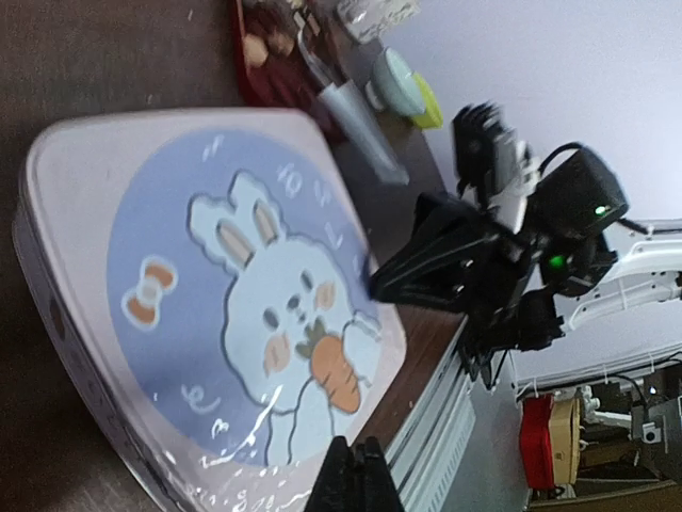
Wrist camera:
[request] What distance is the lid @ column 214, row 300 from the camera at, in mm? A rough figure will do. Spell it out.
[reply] One hundred twenty-eight millimetres
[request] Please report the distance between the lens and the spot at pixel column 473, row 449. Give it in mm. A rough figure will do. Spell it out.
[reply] Four hundred forty-three millimetres
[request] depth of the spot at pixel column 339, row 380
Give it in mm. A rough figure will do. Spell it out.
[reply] One hundred seventy-three millimetres
